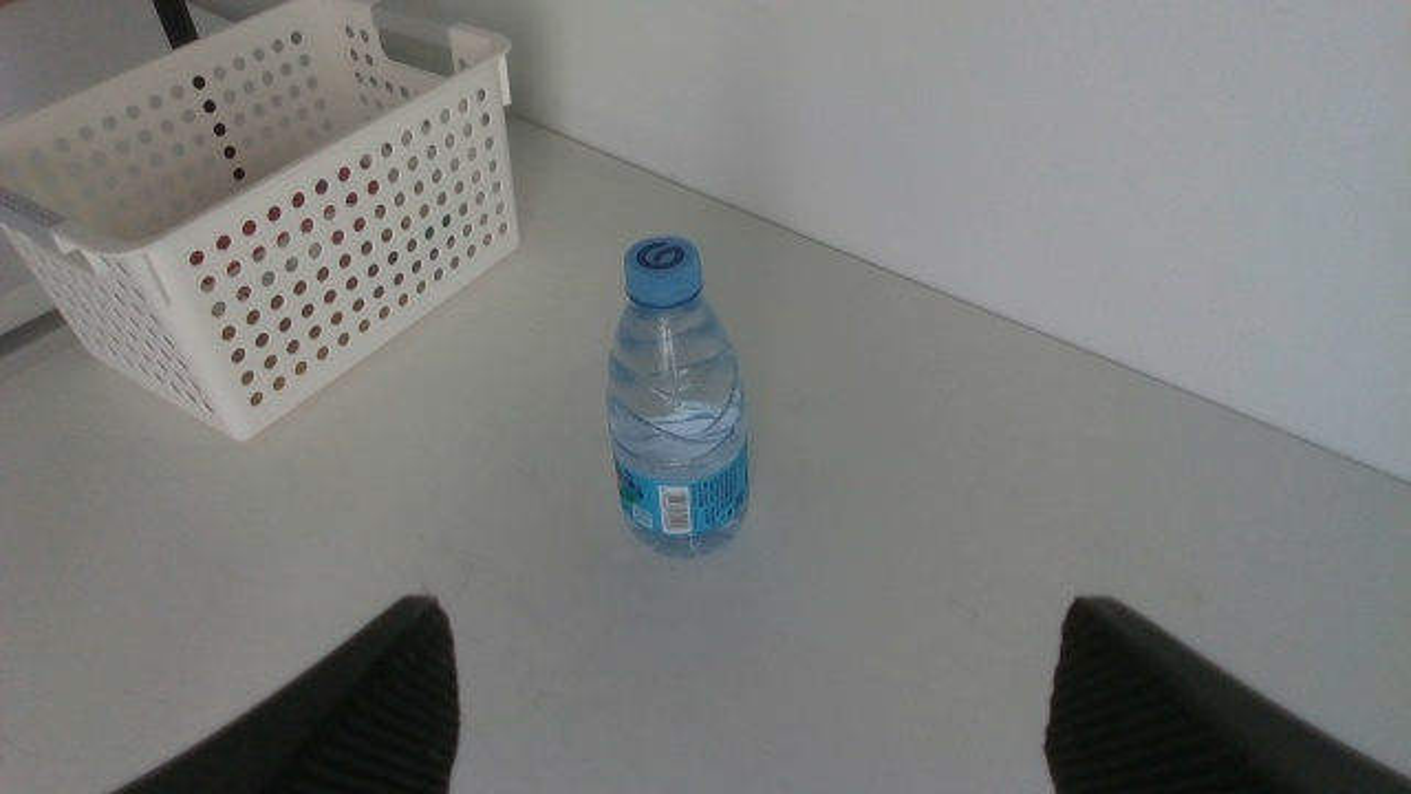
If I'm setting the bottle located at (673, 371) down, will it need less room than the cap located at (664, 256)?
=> no
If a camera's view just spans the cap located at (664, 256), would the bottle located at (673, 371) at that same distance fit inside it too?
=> no
